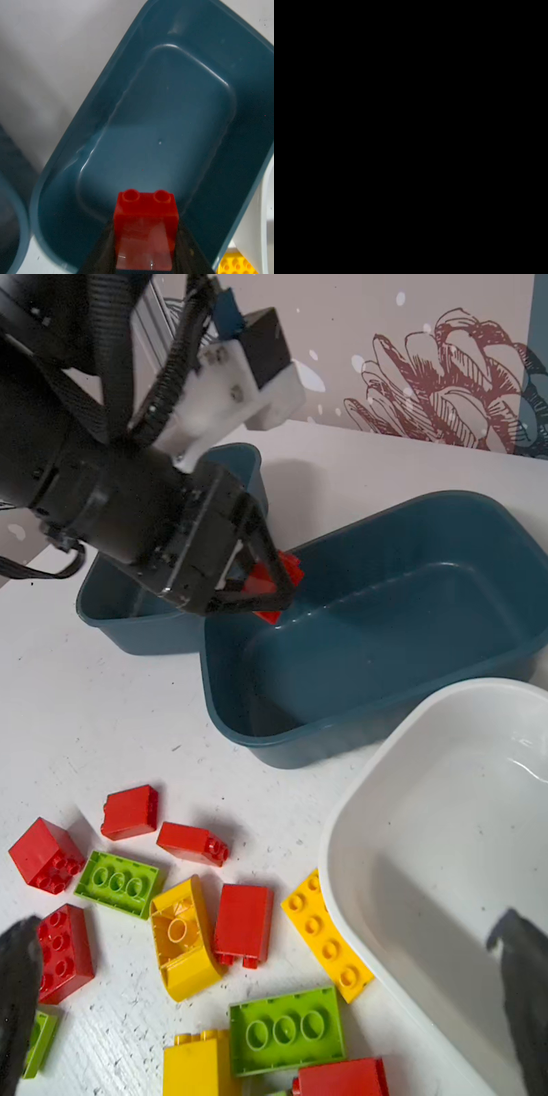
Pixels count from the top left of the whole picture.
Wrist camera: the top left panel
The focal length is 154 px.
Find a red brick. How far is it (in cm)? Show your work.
Position in the image: (146, 227)
Edge pixels: (114, 229), (176, 230)
Apparent span = sqrt((176 - 114)^2 + (230 - 229)^2) = 62 px
Actual span ≈ 3.1 cm
Depth = focal length * actual span / apparent span = 154 * 3.1 / 62 = 7.7 cm
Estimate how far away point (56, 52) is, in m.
0.177
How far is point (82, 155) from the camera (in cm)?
16.8
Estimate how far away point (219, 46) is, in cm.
16.9
